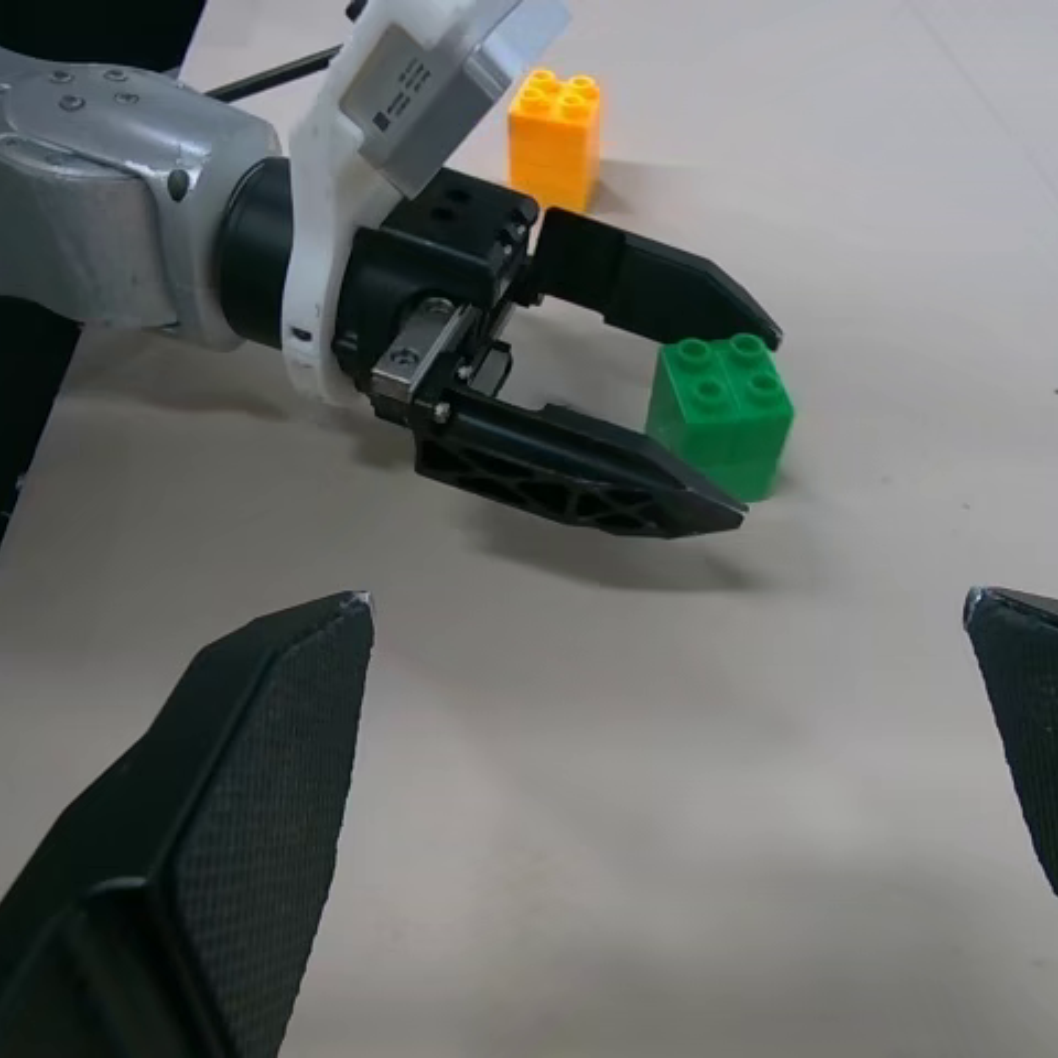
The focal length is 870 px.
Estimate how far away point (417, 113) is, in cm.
17.1
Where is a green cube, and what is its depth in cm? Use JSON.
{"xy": [719, 411], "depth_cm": 22.4}
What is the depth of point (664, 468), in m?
0.204
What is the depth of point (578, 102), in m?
0.308
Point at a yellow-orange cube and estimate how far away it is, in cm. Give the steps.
Pixel: (554, 135)
Endpoints: (504, 136), (599, 142)
Apparent span = √((599 − 504)² + (142 − 136)²) = 95 px
True span ≈ 3.4 cm
Depth = focal length × true span / apparent span = 870 × 3.4 / 95 = 31.1 cm
